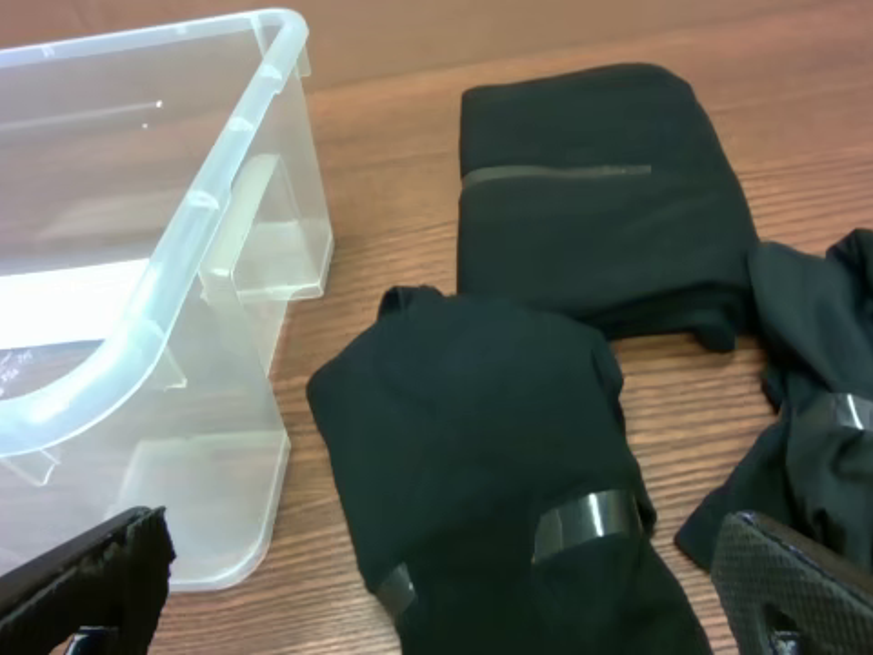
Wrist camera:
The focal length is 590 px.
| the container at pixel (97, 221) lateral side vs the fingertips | Left |
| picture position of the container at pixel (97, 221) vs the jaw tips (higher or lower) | Higher |
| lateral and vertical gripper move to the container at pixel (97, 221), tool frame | 9.4 inches to the left, 1.2 inches down |
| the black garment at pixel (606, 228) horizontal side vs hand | Right |
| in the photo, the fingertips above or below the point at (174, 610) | Above |
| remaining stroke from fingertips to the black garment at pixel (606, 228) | 8.5 inches |
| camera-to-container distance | 15.8 inches |
